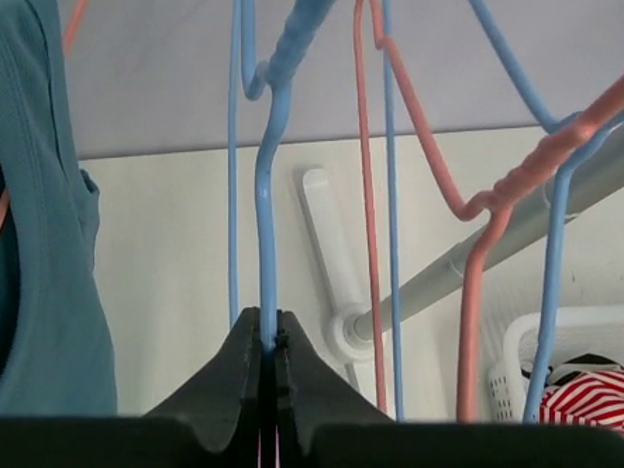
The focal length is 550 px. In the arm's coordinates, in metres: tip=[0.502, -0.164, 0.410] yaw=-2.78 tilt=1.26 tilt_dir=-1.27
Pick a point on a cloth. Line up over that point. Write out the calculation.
Cloth: at (40, 346)
Spot straight below the gripper: (193, 430)
Gap right in the image ≈ -0.093 m
Gap up in the image ≈ 0.021 m
Image right, in the arm's axes = (cos(yaw), sin(yaw)) = (cos(-2.78), sin(-2.78)) = (-0.935, -0.354)
Image up, in the arm's axes = (-sin(yaw), cos(yaw)) = (0.354, -0.935)
Move = gap right × image right + gap up × image up = -0.093 × (-0.935, -0.354) + 0.021 × (0.354, -0.935) = (0.094, 0.013) m
Target = tip + move = (0.502, -0.164) + (0.094, 0.013) = (0.596, -0.151) m
Distance to move = √(0.094² + 0.013²) = 0.095 m
Lined up before the move (within 0.02 m)? 0.095 ≥ 0.02, so no
